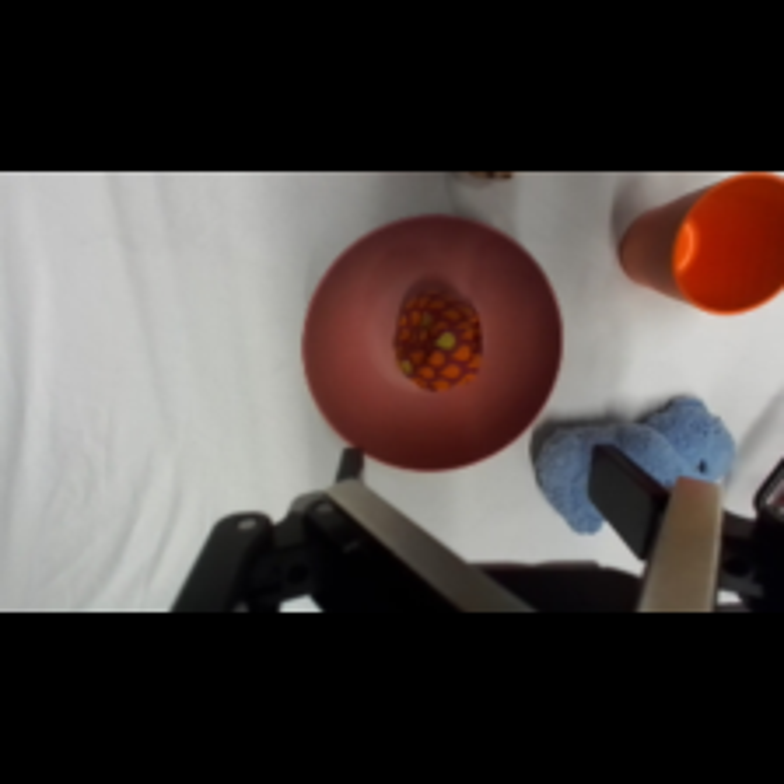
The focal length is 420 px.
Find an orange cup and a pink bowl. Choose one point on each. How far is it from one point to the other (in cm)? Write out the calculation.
Orange cup: at (719, 250), depth ≈ 29.3 cm
Pink bowl: at (355, 379), depth ≈ 32.1 cm
Offset across the image ≈ 27.0 cm
Depth offset = 32.1 − 29.3 = 2.8 cm
Straight-line distance = √(offset across the image² + depth offset²) = √(27.0² + 2.8²) = 27.1 cm
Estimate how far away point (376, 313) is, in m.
0.323
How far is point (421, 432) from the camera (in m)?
0.328
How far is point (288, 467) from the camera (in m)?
0.368
